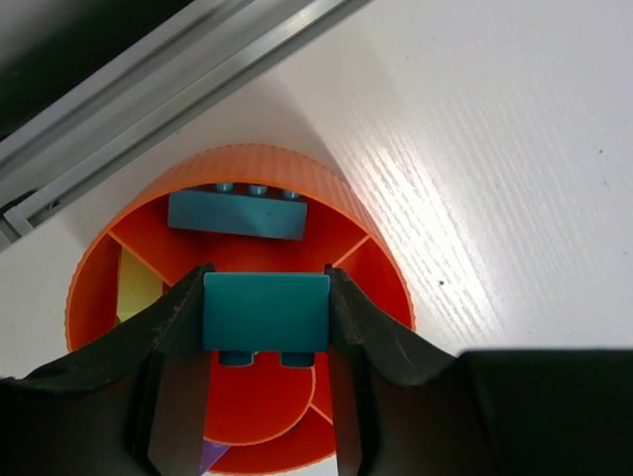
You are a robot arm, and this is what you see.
Check whether the distance from the camera to the spot at (352,105) exceeds 20 cm. (yes/no) Yes.
Report the depth value at the spot at (185,199). 21.8 cm.
The spot at (345,276) or the spot at (199,59), farther from camera? The spot at (199,59).
For this image, determine the depth of the spot at (262,367). 22.5 cm.
How far is the spot at (51,334) from me, looking through this camera? 30.9 cm.
What is the Euclidean distance between the spot at (352,105) and the spot at (51,334)? 23.7 cm.
